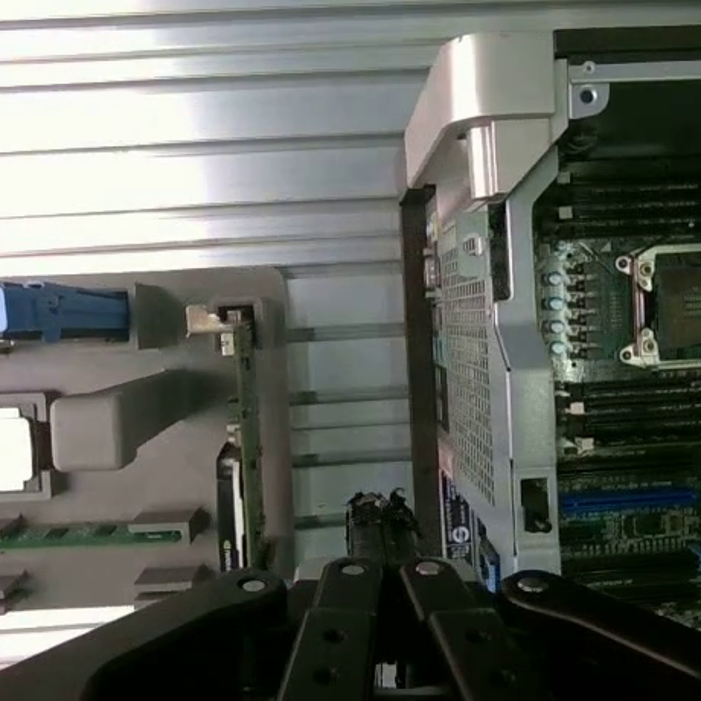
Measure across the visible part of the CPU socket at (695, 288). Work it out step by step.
Actual size: about 7.4 cm
Edges: (694, 243), (698, 365)
Size in pixels = sqrt((698 - 694)^2 + (365 - 243)^2) = 122 px
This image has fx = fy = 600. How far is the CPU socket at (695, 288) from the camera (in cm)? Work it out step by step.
Depth = focal length * actual size / size in pixels = 600 * 7.4 / 122 = 36.4 cm
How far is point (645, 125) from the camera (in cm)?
28.4
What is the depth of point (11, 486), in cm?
35.5
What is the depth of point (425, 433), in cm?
36.5
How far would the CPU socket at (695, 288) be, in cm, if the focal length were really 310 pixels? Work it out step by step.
Depth = focal length * actual size / size in pixels = 310 * 7.4 / 122 = 18.8 cm
